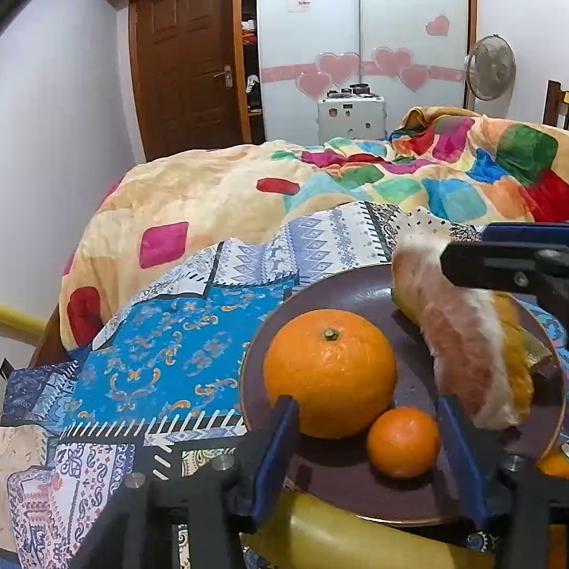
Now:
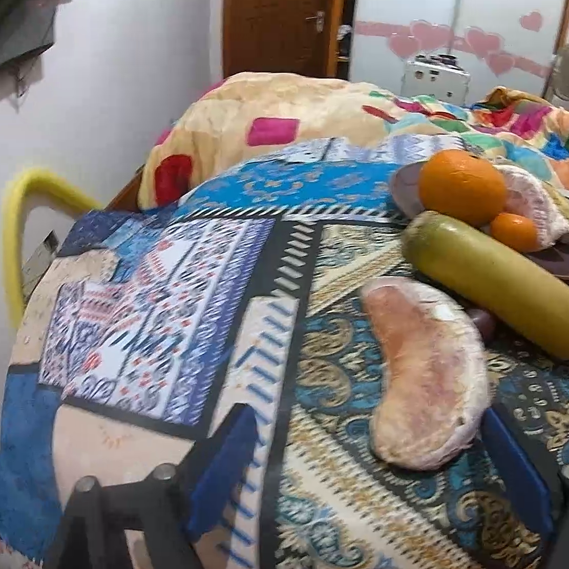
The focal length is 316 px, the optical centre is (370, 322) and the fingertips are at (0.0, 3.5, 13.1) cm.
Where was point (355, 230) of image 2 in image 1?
[210, 461]
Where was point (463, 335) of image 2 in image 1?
out of view
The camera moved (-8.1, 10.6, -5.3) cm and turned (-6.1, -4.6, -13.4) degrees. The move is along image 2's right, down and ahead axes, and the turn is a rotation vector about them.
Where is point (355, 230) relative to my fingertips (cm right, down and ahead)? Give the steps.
Match in image 1: (210, 461)
Lens distortion: too large to triangulate
Depth ≈ 21.8 cm
Right of the camera ≈ -1.1 cm
Down from the camera ≈ -6.5 cm
From the fingertips = (right, down, depth) − fingertips = (-1.1, -6.5, 21.8) − (0.0, 3.5, 13.1) = (-1.1, -10.0, 8.7) cm
Between the fingers? no
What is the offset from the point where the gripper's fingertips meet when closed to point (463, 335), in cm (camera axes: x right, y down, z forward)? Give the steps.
Match in image 1: out of view, so can't triangulate
Depth ≈ 12.1 cm
Right of the camera = (x − centre x) × depth ÷ focal length = (463 − 370) × 12.1 ÷ 316 = 3.6 cm
Down from the camera = (y − centre y) × depth ÷ focal length = (335 − 322) × 12.1 ÷ 316 = 0.5 cm
From the fingertips = (right, down, depth) − fingertips = (3.6, 0.5, 12.1) − (0.0, 3.5, 13.1) = (3.6, -3.0, -1.0) cm
Between the fingers? no
